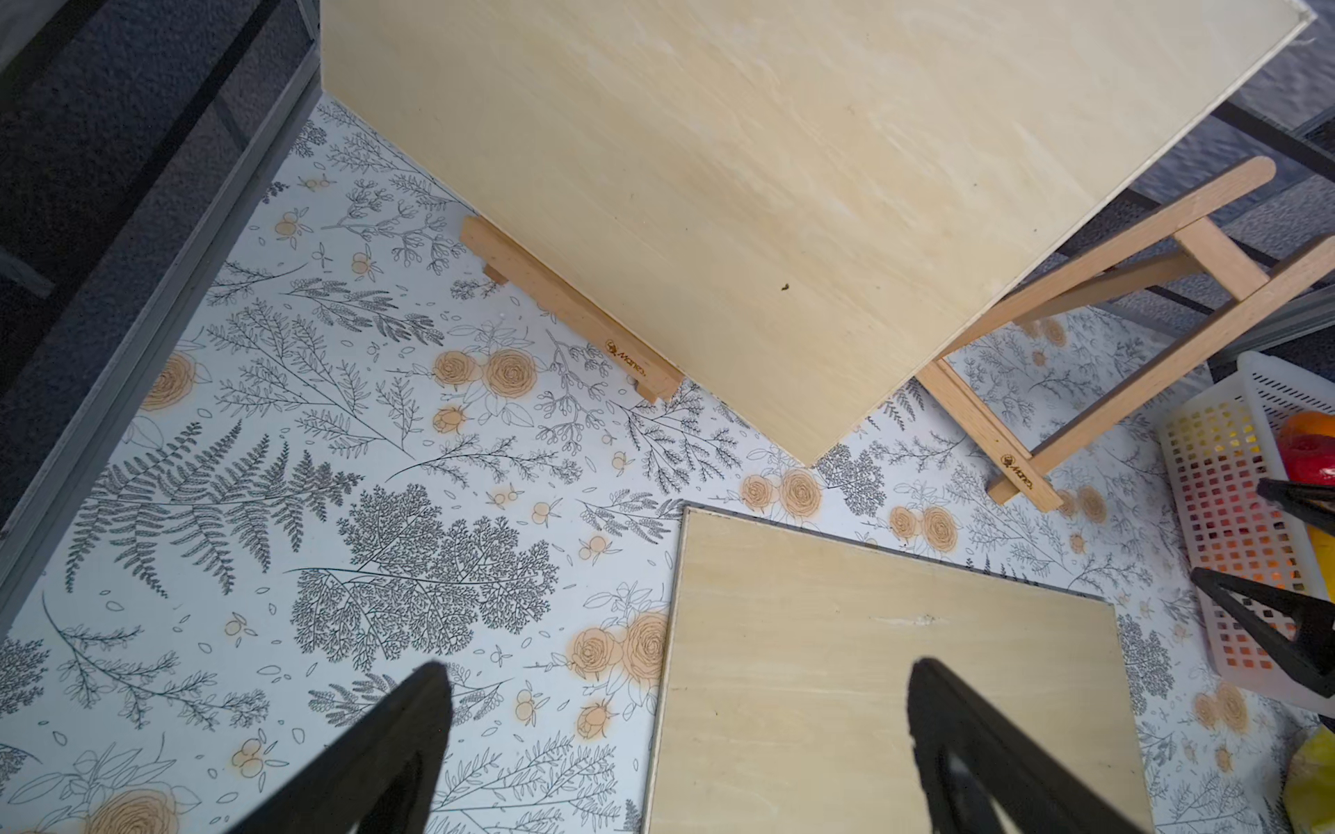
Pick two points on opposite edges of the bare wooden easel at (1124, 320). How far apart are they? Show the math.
True size ≈ 12.3 cm
Edge pixels: (1072, 260), (1176, 380)
Size in the image = √((1176 − 1072)² + (380 − 260)²) = 159 px
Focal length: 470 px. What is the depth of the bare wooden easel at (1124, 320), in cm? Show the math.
Distance from the camera = focal length × true size ÷ size in the image = 470 × 12.3 ÷ 159 = 36.4 cm
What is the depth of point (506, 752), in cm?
29.4
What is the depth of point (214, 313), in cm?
32.3
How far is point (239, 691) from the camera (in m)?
0.267
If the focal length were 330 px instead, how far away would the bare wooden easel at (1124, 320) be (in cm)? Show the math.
Distance from the camera = focal length × true size ÷ size in the image = 330 × 12.3 ÷ 159 = 25.5 cm
